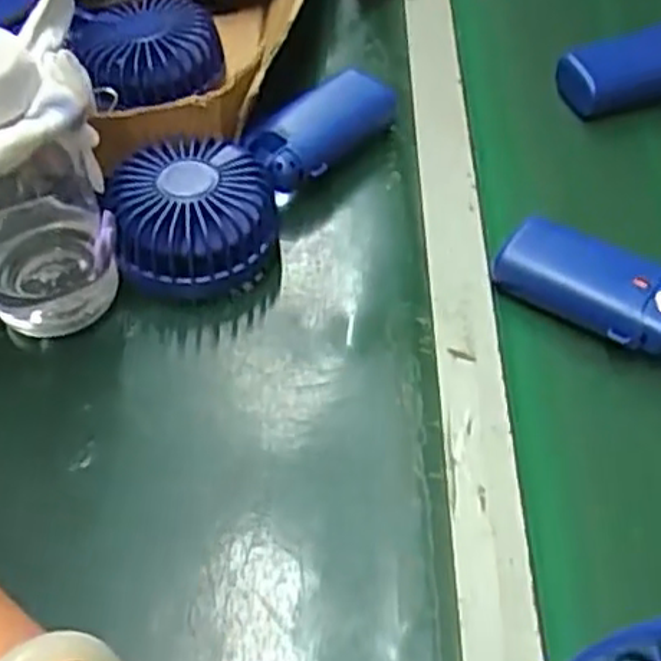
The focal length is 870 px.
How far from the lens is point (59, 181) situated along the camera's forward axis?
1.350ft

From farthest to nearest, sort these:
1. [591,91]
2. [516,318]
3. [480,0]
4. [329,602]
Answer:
1. [480,0]
2. [591,91]
3. [516,318]
4. [329,602]

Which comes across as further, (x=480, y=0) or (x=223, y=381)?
(x=480, y=0)

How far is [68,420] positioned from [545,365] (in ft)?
0.83

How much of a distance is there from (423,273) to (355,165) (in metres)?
0.10

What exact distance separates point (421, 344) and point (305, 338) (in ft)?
0.18

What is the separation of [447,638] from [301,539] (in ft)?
0.23

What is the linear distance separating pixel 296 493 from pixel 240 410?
0.05 m

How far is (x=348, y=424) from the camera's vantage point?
0.40 meters

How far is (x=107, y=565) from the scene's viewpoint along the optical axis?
14.47 inches

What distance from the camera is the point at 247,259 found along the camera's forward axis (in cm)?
43.4

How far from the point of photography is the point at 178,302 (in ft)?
1.44

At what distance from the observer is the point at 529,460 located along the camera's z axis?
0.53 meters

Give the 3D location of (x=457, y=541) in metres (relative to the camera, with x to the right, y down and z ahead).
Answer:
(0.054, 0.089, 0.375)

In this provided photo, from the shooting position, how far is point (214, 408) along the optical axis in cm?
40.5

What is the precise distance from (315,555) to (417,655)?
0.185 ft

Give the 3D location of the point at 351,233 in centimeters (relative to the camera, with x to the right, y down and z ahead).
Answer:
(1.1, -5.2, 46.7)

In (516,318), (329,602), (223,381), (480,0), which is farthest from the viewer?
(480,0)

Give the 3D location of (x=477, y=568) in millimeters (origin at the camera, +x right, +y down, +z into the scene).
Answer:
(61, 98, 366)

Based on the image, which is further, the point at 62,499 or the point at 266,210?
the point at 266,210

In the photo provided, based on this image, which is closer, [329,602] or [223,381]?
[329,602]

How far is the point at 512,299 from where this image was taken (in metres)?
0.46

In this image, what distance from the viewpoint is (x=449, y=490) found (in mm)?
389
